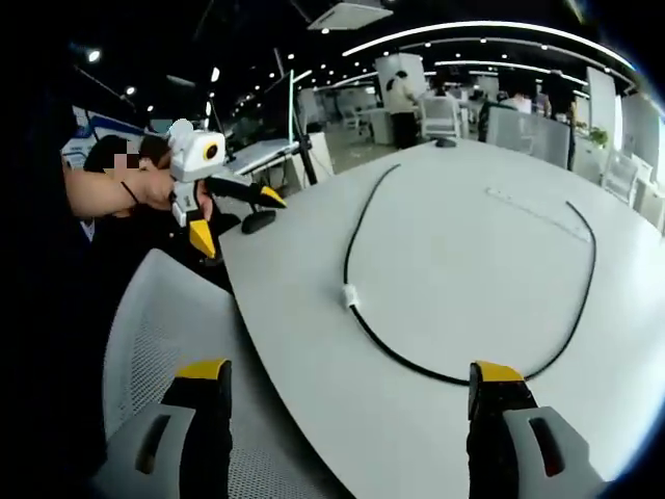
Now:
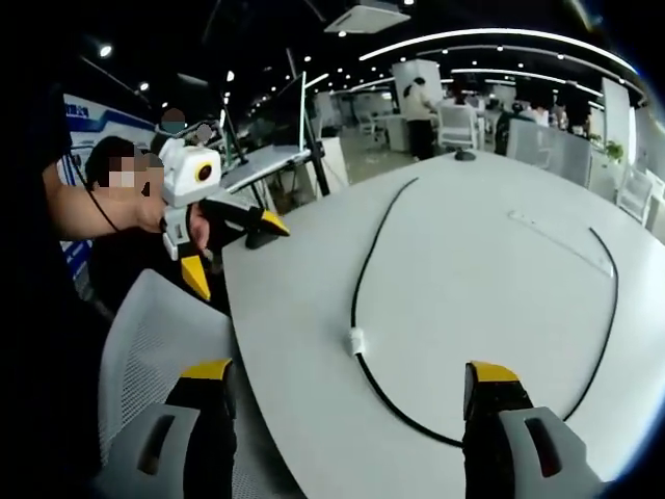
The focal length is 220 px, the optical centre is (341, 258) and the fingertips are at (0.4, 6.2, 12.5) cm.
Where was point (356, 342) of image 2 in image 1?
[349, 296]
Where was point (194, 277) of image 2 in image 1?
[201, 237]
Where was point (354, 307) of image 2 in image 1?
[346, 271]
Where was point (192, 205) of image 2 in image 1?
[199, 181]
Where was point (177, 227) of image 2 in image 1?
[185, 198]
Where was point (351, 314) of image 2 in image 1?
[343, 276]
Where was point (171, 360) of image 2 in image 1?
[178, 333]
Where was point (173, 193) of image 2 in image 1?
[182, 170]
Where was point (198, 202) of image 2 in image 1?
[204, 179]
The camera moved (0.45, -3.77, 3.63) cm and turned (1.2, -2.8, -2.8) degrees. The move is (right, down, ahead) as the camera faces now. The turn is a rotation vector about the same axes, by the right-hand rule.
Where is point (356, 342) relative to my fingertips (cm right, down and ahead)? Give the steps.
Same point in image 1: (349, 296)
Lens distortion: too large to triangulate
Depth by eye ≈ 23.5 cm
Right of the camera ≈ 1.6 cm
Down from the camera ≈ 9.5 cm
From the fingertips = (right, down, depth) - fingertips = (1.6, 9.5, 23.5) - (0.4, 6.2, 12.5) = (1.2, 3.3, 11.0) cm
Between the fingers? no
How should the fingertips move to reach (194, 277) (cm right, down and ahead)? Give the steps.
Same point in image 1: (201, 237)
Lens distortion: too large to triangulate
Depth by eye ≈ 17.7 cm
Right of the camera ≈ -14.1 cm
Down from the camera ≈ 1.8 cm
From the fingertips = (right, down, depth) - fingertips = (-14.1, 1.8, 17.7) - (0.4, 6.2, 12.5) = (-14.5, -4.4, 5.2) cm
Between the fingers? no
